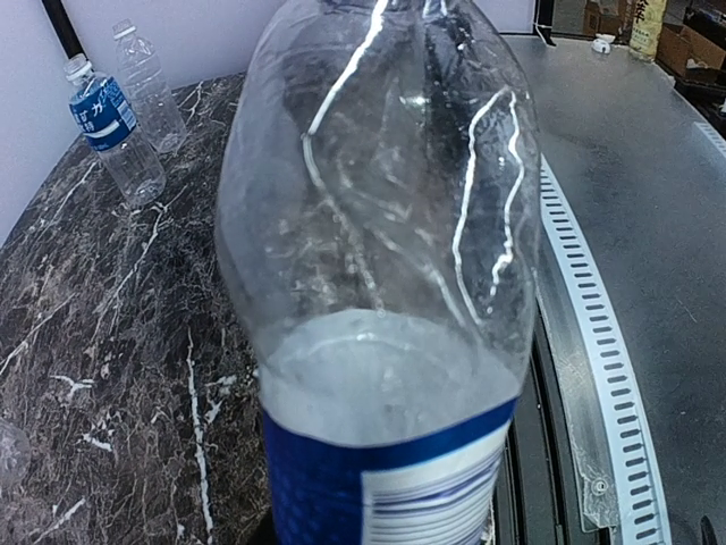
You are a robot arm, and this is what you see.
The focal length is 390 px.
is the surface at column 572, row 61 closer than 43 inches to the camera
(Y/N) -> Y
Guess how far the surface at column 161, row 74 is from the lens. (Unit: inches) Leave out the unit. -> 17.7
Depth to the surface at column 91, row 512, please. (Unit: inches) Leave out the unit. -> 8.9
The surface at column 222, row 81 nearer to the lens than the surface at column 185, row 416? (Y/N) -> N
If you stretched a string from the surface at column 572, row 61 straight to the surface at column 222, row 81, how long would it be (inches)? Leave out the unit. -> 25.9
